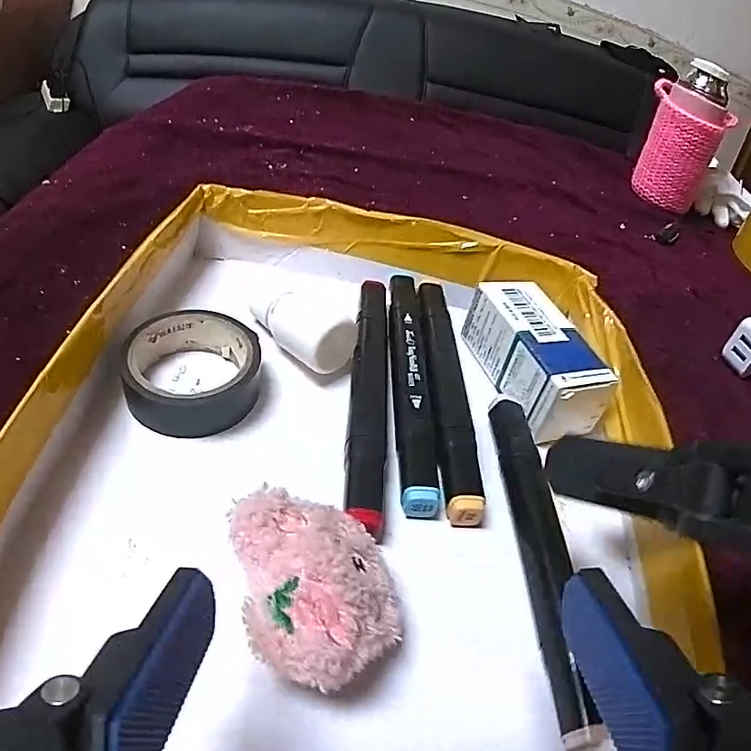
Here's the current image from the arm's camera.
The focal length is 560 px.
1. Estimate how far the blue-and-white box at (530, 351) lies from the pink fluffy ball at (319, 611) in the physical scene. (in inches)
5.7 inches
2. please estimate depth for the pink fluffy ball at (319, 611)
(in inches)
5.2 inches
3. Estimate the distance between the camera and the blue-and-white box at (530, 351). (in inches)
9.0 inches
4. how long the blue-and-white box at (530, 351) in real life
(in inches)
3.3 inches
